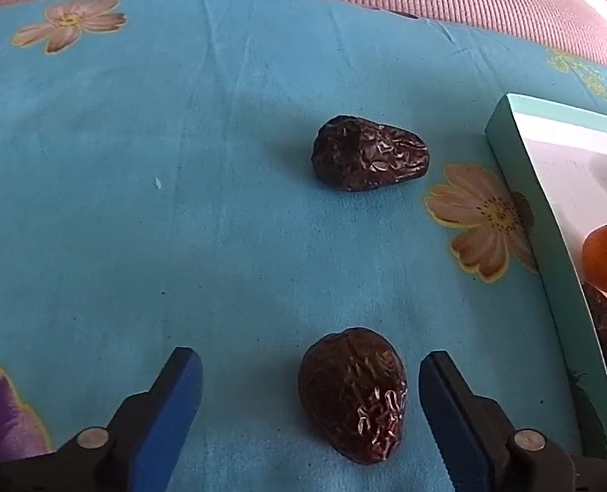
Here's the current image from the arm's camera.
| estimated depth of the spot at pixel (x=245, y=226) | 18 centimetres |
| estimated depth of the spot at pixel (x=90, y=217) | 17 centimetres |
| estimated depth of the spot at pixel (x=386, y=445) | 12 centimetres |
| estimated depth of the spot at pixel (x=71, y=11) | 25 centimetres |
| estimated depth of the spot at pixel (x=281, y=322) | 16 centimetres |
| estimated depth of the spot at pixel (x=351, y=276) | 17 centimetres |
